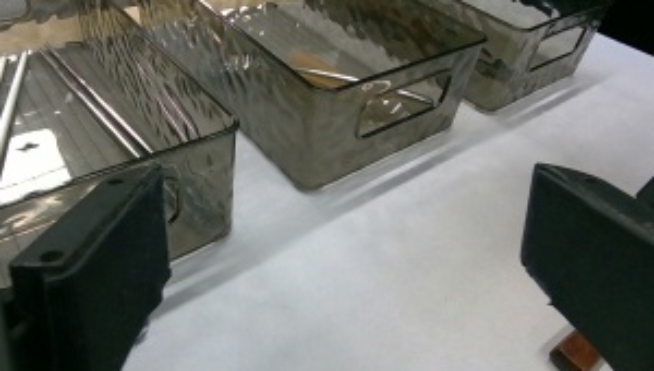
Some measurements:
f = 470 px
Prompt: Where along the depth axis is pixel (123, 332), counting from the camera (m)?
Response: 0.081

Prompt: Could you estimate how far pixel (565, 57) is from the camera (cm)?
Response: 42.4

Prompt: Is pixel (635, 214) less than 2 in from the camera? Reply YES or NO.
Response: NO.

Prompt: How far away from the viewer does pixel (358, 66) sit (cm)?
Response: 42.0

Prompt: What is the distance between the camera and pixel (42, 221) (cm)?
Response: 17.6

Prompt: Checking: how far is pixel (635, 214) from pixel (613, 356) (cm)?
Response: 2.2

